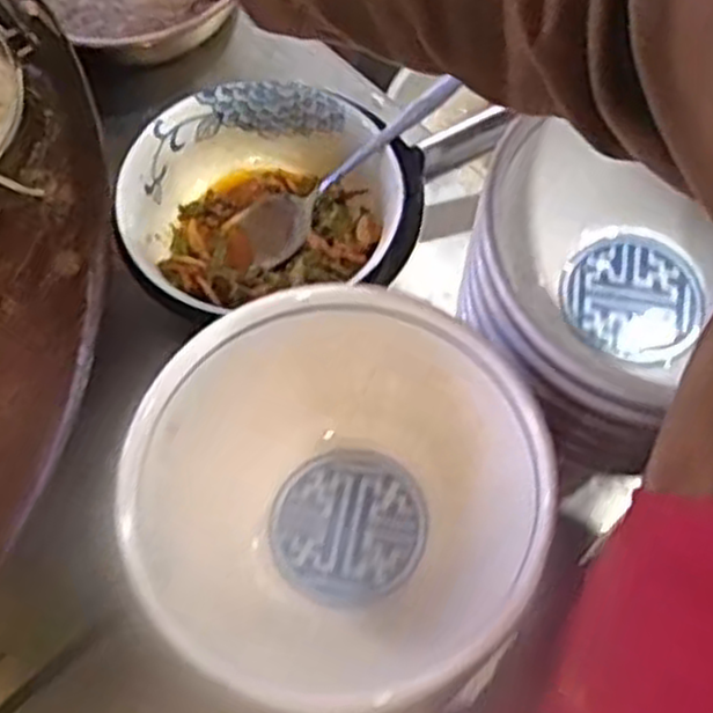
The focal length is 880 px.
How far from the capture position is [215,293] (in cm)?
62.7

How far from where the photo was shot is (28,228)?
633 mm

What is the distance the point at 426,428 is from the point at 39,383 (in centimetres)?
26.9

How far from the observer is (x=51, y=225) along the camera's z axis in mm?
625

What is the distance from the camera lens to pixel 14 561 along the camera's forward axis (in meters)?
0.546

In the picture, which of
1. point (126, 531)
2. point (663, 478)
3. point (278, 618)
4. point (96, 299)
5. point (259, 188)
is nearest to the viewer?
point (663, 478)

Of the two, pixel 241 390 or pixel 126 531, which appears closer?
pixel 126 531

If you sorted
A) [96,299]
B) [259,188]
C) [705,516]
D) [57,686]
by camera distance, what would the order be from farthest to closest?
[259,188] → [96,299] → [57,686] → [705,516]

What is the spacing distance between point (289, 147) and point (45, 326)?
23.5cm

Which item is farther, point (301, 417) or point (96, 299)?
point (96, 299)

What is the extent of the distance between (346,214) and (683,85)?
39.2 cm

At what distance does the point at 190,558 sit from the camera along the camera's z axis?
1.446ft

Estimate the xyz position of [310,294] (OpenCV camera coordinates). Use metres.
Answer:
(-0.023, -0.031, 0.446)

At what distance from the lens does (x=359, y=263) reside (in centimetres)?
64.3

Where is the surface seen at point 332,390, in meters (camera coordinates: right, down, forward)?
(-0.013, 0.019, 0.477)

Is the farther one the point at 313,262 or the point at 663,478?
the point at 313,262

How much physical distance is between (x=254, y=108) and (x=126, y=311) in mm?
194

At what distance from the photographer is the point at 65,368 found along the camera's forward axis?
0.590m

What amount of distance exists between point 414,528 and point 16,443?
274 millimetres

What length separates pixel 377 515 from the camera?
0.470 m

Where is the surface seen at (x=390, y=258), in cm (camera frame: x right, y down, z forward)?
(2.4, -6.8, 61.7)

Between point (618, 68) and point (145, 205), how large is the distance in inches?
15.96

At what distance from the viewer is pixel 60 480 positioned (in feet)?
1.872
